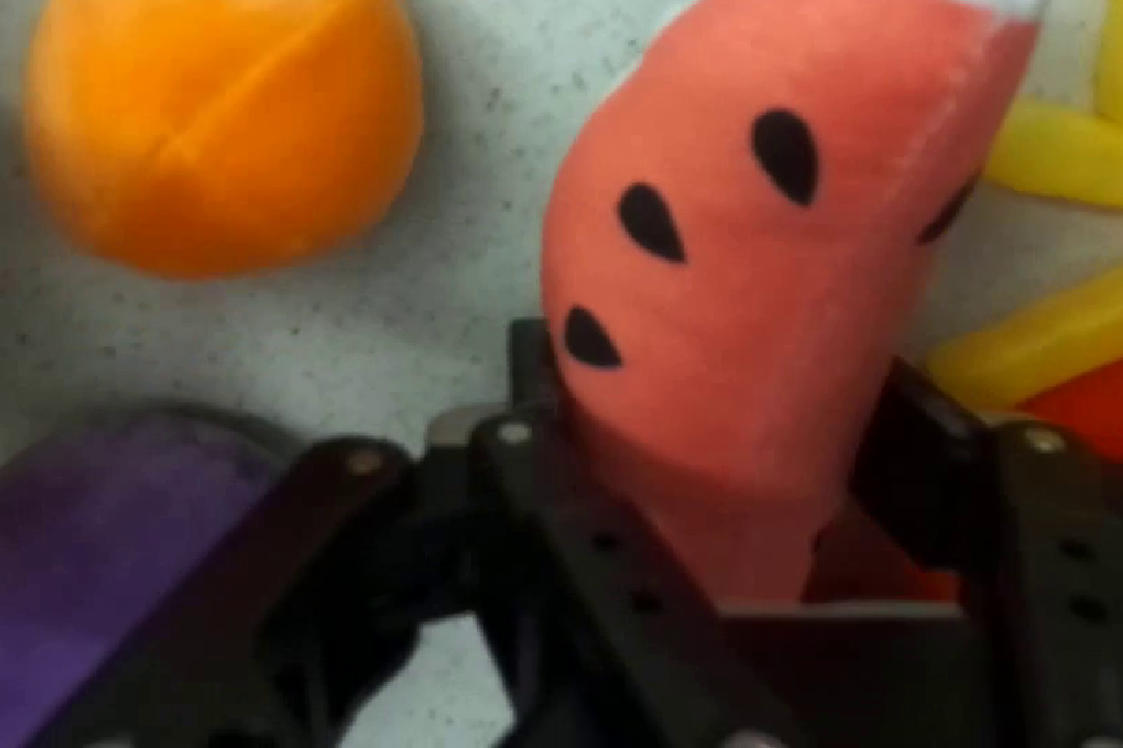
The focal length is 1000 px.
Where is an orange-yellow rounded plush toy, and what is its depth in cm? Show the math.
Pixel: (223, 66)
Edge pixels: (26, 130), (417, 57)
Size in the image = √((417 - 26)² + (130 - 57)²) = 398 px
Actual size ≈ 5.4 cm
Depth = focal length × actual size / size in the image = 1000 × 5.4 / 398 = 13.6 cm
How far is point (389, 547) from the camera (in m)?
0.114
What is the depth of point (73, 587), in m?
0.154
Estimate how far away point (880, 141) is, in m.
0.101
